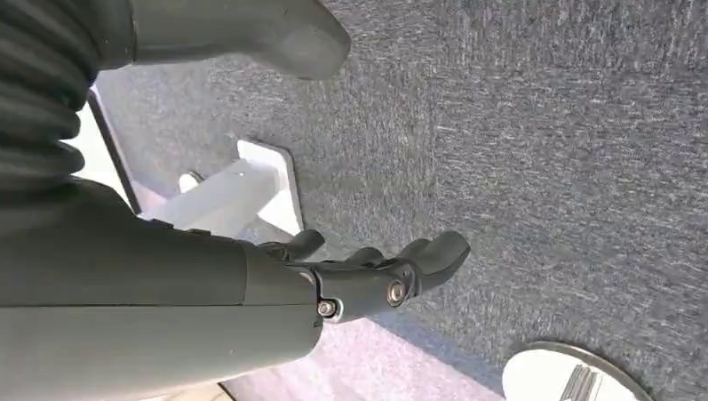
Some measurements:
Could you check which is nearer to the camera, point (675, 244) or point (521, 263)? Point (675, 244).
Would you say point (624, 7) or point (480, 274) is farther from the camera? Point (480, 274).
Point (518, 204) — depth? Give it in cm. A rough figure will do. Around 62 cm.
For this image, determine the depth of point (547, 217). Give it in cm. A rough figure will do. Around 60 cm.
How far would I have to move to get from point (675, 244) to point (624, 7) in a straight line? Give it in cm. A rough figure will do. Around 31 cm.
